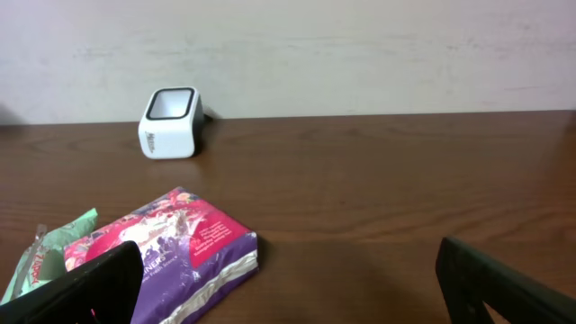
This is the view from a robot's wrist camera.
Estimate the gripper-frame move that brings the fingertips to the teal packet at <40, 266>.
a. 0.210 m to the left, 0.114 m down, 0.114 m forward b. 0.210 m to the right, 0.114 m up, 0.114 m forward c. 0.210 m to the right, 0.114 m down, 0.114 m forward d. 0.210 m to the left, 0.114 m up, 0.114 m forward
a
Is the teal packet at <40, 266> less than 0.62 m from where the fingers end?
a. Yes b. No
a
